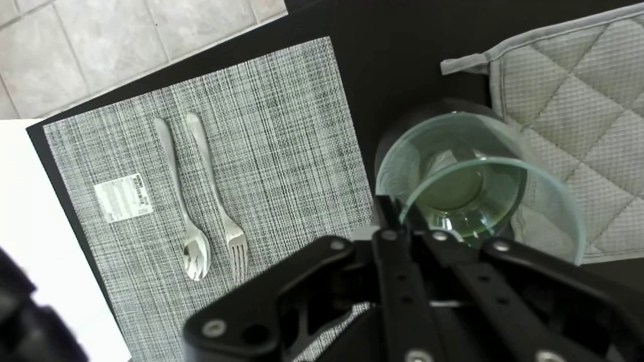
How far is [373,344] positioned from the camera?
8.3 cm

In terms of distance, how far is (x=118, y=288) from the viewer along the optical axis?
435mm

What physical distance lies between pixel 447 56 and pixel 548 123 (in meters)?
0.102

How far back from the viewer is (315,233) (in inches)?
14.80

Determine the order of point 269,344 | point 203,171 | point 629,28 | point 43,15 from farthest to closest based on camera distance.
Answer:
point 43,15, point 203,171, point 629,28, point 269,344

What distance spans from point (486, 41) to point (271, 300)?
0.300m

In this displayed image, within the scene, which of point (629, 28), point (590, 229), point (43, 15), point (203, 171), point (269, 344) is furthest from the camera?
point (43, 15)

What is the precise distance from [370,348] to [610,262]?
1.148 feet

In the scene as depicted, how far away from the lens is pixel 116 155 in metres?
0.396

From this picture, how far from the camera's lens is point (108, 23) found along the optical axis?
3.713 feet

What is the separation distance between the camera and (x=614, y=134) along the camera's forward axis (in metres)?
0.305

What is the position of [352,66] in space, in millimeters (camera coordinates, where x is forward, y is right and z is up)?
(333, 25, 105)

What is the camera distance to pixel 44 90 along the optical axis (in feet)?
4.022

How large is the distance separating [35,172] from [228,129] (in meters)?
0.899

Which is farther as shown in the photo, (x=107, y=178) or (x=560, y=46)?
(x=107, y=178)

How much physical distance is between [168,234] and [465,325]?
0.378m

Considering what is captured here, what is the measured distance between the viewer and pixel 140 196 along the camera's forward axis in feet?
1.317

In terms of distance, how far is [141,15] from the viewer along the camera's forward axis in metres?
1.107

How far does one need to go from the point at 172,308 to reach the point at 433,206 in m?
0.332

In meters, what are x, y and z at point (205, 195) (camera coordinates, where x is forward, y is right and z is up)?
(0.387, -0.125, -0.014)

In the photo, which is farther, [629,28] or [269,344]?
[629,28]

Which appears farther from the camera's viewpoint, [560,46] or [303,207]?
[303,207]

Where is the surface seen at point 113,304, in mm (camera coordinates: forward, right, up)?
(441, -252, -147)
